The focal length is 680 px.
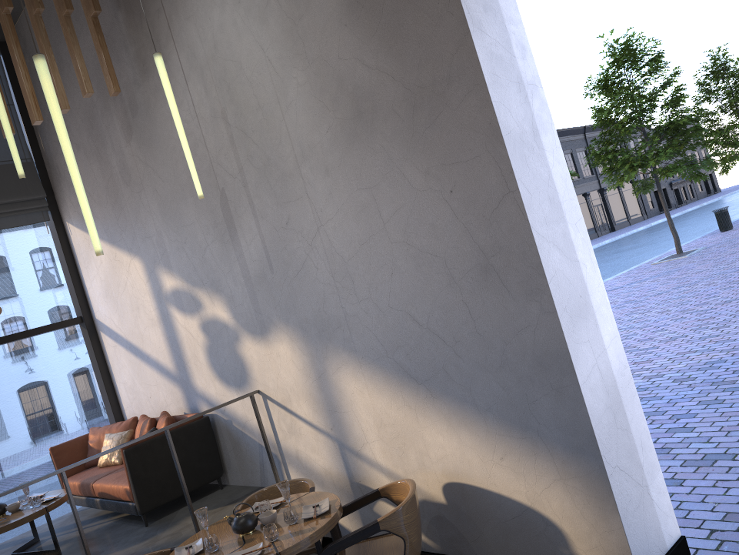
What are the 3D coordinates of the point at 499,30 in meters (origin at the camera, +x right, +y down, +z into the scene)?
(0.68, -1.29, 3.57)

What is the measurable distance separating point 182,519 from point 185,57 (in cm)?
376

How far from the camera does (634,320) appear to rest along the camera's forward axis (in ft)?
38.6

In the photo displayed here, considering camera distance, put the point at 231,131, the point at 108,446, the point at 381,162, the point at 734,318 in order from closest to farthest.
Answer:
the point at 381,162, the point at 231,131, the point at 108,446, the point at 734,318

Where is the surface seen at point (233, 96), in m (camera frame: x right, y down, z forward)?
(-0.99, -1.32, 4.98)

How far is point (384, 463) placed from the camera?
4.67 m

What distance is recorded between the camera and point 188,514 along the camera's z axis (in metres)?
5.83

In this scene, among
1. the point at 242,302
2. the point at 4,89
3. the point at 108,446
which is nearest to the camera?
the point at 242,302

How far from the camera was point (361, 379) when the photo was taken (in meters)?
4.64

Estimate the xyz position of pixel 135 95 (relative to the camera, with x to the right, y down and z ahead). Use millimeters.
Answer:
(-2066, -1604, 6049)

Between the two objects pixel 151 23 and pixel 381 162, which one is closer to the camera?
pixel 381 162

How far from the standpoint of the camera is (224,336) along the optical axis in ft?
19.3

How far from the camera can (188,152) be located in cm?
460

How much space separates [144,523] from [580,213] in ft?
15.1

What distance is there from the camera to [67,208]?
25.6 ft

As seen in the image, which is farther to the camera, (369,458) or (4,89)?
(4,89)

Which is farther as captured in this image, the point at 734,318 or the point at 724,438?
the point at 734,318

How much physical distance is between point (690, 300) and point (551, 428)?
9.64 meters

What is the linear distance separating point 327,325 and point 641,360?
5.56 m

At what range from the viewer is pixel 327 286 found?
4682 millimetres

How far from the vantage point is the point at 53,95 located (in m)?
3.34

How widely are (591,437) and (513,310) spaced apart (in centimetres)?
74

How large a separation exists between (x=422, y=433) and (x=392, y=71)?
7.25ft
